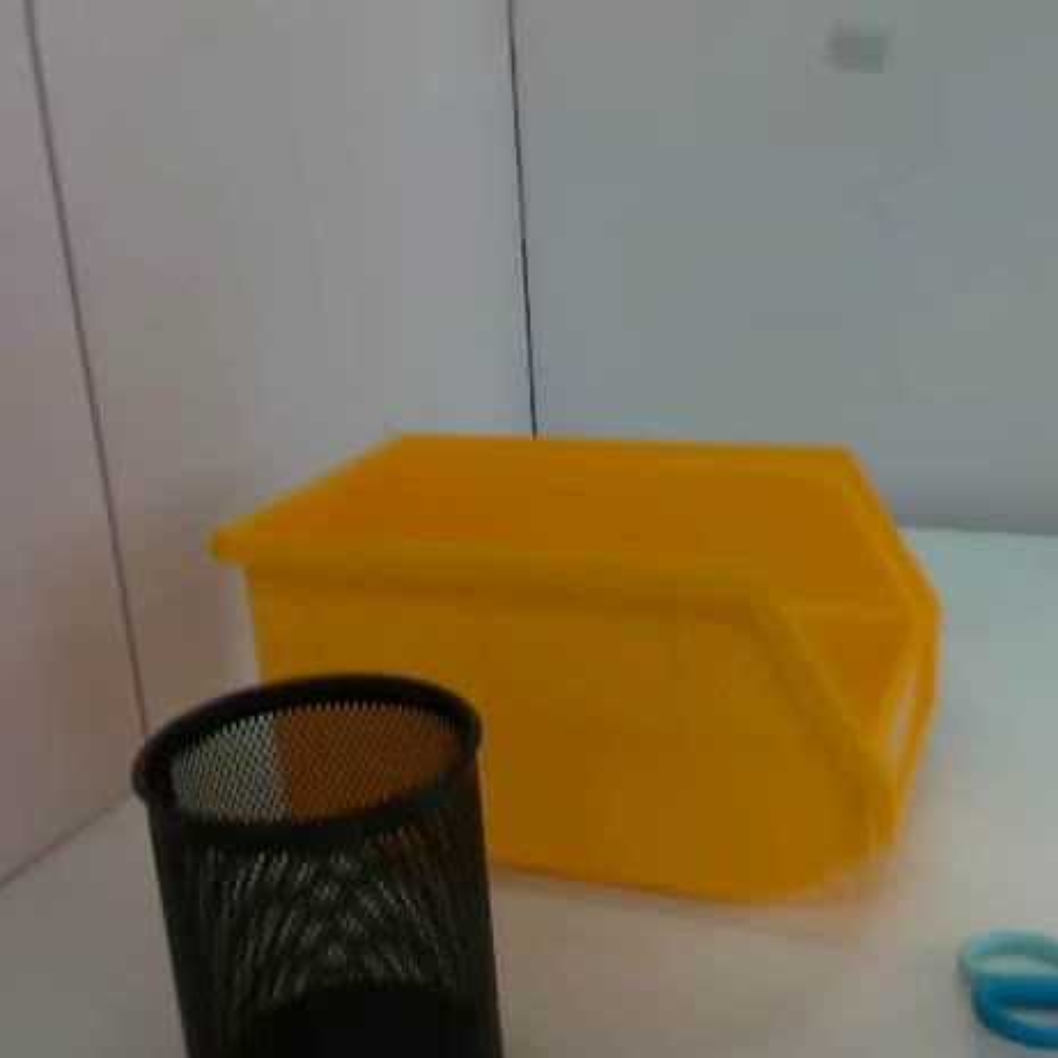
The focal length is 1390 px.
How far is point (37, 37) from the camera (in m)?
0.449
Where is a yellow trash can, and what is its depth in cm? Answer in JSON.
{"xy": [682, 632], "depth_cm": 40.8}
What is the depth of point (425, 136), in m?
0.713
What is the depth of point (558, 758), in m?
0.442
